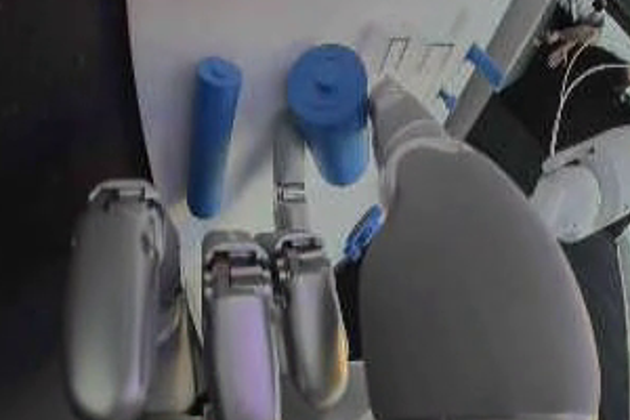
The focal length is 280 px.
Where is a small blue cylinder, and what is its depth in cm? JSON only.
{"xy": [217, 82], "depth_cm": 7.9}
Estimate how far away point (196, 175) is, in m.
0.10
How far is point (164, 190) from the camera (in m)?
0.10
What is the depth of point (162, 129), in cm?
8.2
